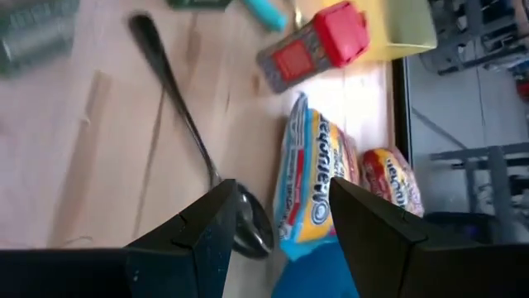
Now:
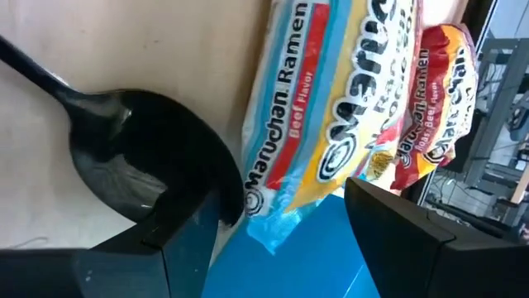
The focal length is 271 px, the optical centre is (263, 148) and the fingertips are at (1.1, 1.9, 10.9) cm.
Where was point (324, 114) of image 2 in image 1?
[308, 191]
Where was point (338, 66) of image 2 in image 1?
[311, 171]
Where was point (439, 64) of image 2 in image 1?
[378, 168]
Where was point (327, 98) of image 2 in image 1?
[309, 183]
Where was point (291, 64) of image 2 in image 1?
[291, 172]
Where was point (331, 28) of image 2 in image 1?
[306, 157]
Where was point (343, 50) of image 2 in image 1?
[312, 165]
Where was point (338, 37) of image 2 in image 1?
[309, 160]
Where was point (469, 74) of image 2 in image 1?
[399, 172]
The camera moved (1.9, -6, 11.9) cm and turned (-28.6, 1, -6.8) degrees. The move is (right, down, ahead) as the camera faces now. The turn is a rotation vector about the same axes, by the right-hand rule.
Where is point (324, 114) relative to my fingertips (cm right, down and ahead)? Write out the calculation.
Same point in image 1: (308, 191)
Lens distortion: small
With the camera's turn undone = (308, 191) rotated by (28.6, -1, 6.8) degrees = (308, 57)
Parallax in y = 57 - 114 = -57 px
Pixels from centre = 57 - 148 = -91 px
Depth = (focal length * move down - pixels from centre * move ahead) / parallax = (271 * (-6) - (-91) * 11.9) / (-57) = (-1626 - (-1082.9)) / (-57) = -543.1 / (-57) = 9.5 cm
Right of the camera = (x - centre x) * depth / focal length = (324 - 263) * 9.5 / 271 = 2.1 cm
Down from the camera = (y - centre y) * depth / focal length = (114 - 148) * 9.5 / 271 = -1.2 cm
From the fingertips = (right, down, depth) - fingertips = (2.1, -1.2, 9.5) - (1.1, 1.9, 10.9) = (1.0, -3.1, -1.4) cm
Would closing now pinch that exact spot? no
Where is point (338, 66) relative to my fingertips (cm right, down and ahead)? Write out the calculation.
Same point in image 1: (311, 171)
Lens distortion: small
With the camera's turn undone = (311, 171) rotated by (28.6, -1, 6.8) degrees = (315, 35)
Parallax in y = 35 - 66 = -31 px
Pixels from centre = 35 - 148 = -113 px
Depth = (focal length * move down - pixels from centre * move ahead) / parallax = (271 * (-6) - (-113) * 11.9) / (-31) = (-1626 - (-1344.7)) / (-31) = -281.3 / (-31) = 9.1 cm
Right of the camera = (x - centre x) * depth / focal length = (338 - 263) * 9.1 / 271 = 2.5 cm
Down from the camera = (y - centre y) * depth / focal length = (66 - 148) * 9.1 / 271 = -2.8 cm
From the fingertips = (right, down, depth) - fingertips = (2.5, -2.8, 9.1) - (1.1, 1.9, 10.9) = (1.4, -4.7, -1.8) cm
Would closing now pinch that exact spot? no
